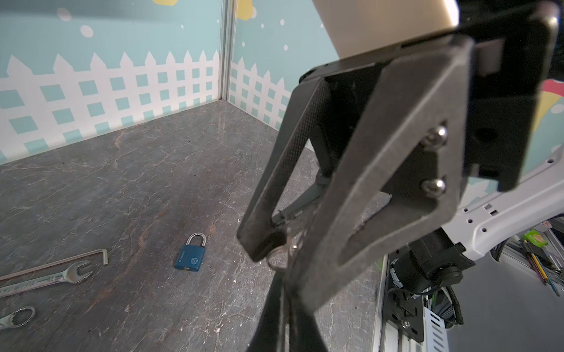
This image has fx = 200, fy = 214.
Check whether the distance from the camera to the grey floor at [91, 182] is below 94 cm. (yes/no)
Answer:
Yes
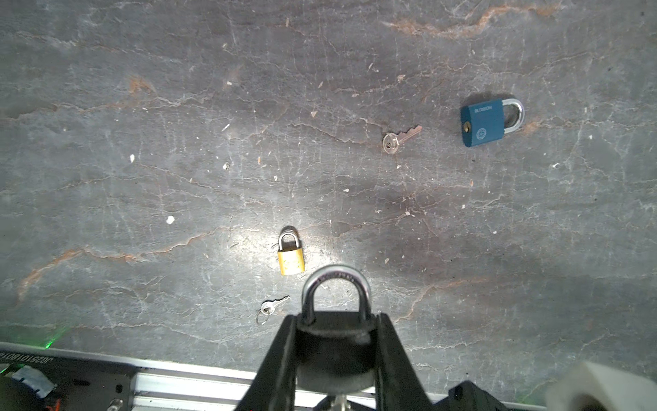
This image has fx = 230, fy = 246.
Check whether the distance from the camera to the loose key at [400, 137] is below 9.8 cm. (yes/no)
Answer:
No
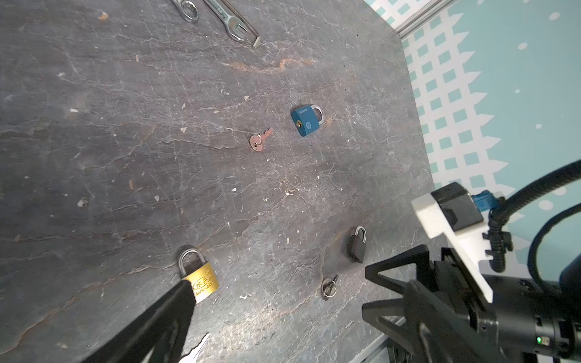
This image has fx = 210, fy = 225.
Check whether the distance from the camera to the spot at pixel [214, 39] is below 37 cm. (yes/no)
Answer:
Yes
